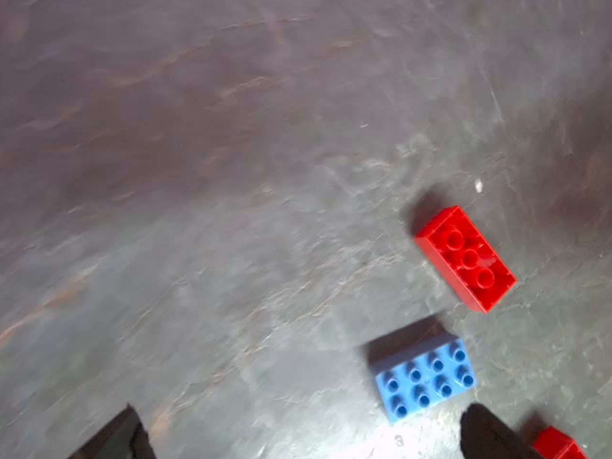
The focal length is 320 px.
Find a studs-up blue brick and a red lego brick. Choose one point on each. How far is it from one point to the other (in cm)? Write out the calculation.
Studs-up blue brick: at (435, 375), depth ≈ 21.4 cm
Red lego brick: at (451, 241), depth ≈ 22.4 cm
Offset in the image plane ≈ 8.4 cm
Depth offset = 22.4 − 21.4 = 1.0 cm
Distance = √(offset in the image plane² + depth offset²) = √(8.4² + 1.0²) = 8.5 cm
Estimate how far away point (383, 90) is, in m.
0.24
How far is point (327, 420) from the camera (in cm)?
22.5
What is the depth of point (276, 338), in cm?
22.3
